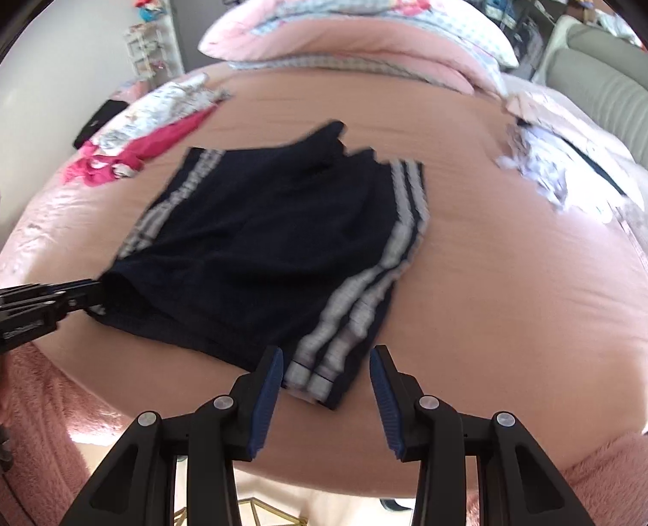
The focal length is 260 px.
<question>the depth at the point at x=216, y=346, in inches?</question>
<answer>Depth: 6 in.</answer>
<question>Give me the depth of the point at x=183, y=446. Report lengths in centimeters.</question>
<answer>Depth: 5 cm.</answer>
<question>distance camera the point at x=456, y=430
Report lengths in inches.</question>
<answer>It's about 2 in away.</answer>
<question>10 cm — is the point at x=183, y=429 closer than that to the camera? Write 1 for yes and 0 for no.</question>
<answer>1</answer>
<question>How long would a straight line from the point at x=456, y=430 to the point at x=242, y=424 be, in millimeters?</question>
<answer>It comes to 61 mm.</answer>
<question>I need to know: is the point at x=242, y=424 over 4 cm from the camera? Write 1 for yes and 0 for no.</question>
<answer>1</answer>
